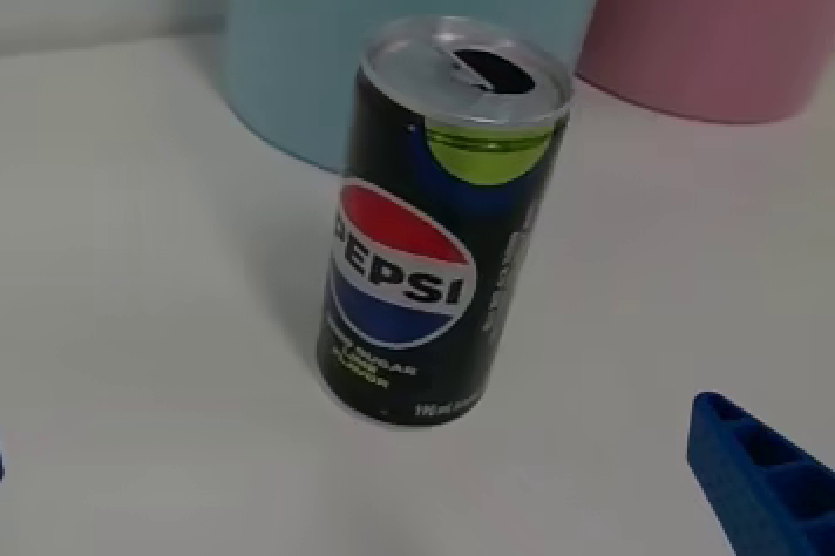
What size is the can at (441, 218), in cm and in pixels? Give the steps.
Real size ≈ 11.1 cm
Edges: (408, 423), (474, 23)
Size in pixels = √((474 − 408)² + (423 − 23)²) = 405 px
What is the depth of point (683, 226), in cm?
35.9
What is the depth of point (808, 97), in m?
0.45
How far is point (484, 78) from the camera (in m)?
0.22
